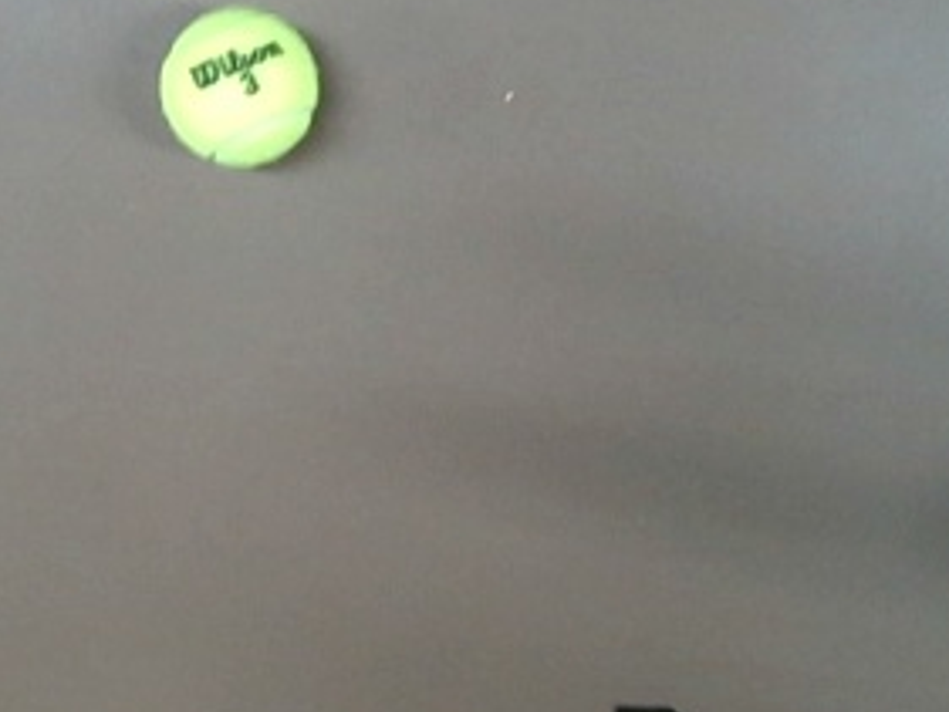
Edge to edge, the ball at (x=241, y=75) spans 6.9 centimeters.
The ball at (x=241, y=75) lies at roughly 55.8 centimeters from the camera.
